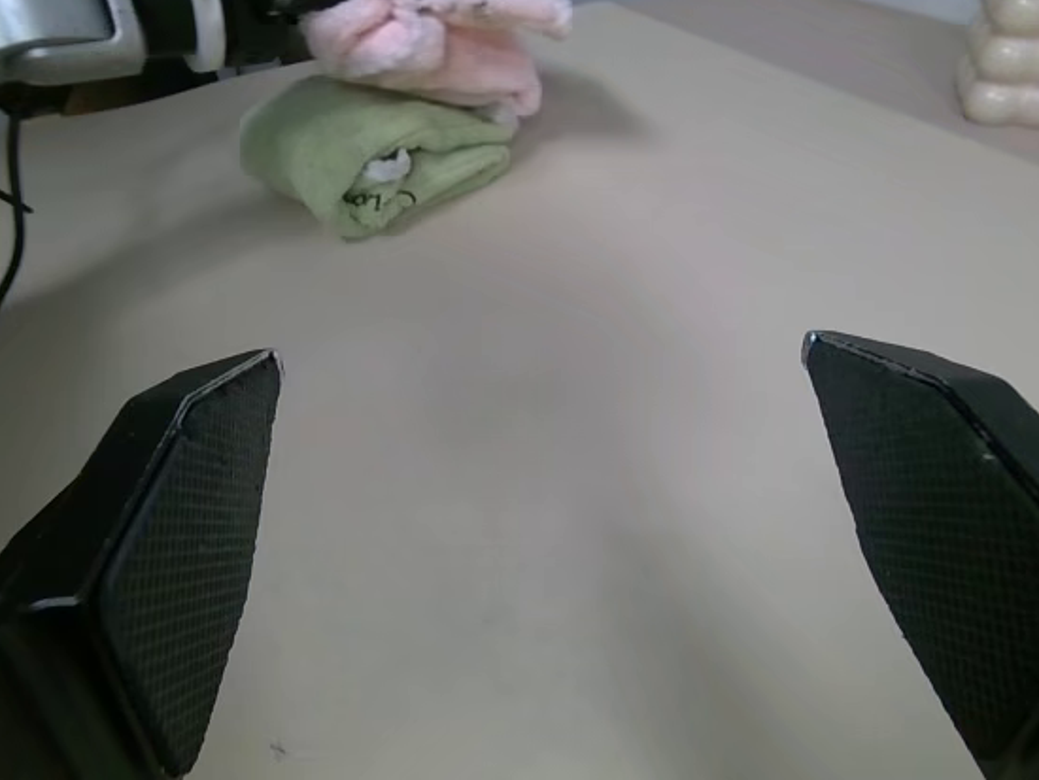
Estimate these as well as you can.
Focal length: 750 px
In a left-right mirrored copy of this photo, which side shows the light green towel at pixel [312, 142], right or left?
Right.
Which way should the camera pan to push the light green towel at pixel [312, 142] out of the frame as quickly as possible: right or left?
Right.
